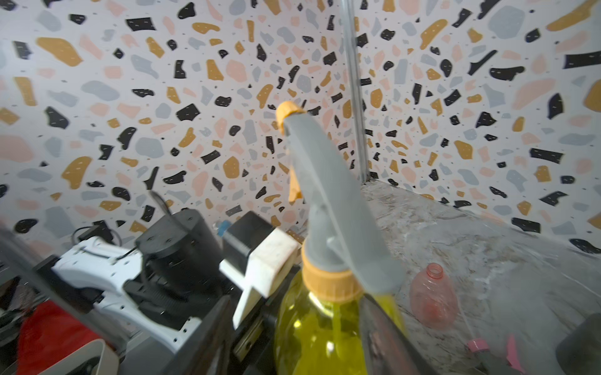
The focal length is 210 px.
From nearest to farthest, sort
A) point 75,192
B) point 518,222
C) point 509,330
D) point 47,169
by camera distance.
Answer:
point 509,330, point 47,169, point 75,192, point 518,222

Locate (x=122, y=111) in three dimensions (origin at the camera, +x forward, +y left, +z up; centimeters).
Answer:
(49.6, 41.1, 16.4)

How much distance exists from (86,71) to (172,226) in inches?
18.95

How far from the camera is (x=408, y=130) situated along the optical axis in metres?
0.728

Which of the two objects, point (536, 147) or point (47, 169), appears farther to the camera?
point (536, 147)

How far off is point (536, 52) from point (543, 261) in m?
0.430

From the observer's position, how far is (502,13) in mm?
442

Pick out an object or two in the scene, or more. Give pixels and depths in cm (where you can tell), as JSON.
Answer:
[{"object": "yellow bottle", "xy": [318, 334], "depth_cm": 10.3}, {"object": "grey nozzle", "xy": [332, 201]}, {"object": "pink nozzle", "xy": [478, 345], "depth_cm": 38.6}, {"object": "pink bottle", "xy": [432, 298], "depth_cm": 42.1}]

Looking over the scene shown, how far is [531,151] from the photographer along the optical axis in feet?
1.634

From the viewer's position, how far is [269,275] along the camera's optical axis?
0.131 m

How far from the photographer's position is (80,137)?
18.41 inches

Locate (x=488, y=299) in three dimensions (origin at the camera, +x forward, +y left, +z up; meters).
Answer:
(0.457, -0.419, -0.230)

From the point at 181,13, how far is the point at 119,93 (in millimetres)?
233

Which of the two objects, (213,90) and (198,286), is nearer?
(198,286)

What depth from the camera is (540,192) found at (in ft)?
1.700

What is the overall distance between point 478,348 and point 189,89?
2.695ft

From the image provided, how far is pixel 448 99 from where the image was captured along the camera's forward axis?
0.590 meters

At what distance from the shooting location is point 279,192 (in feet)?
2.579
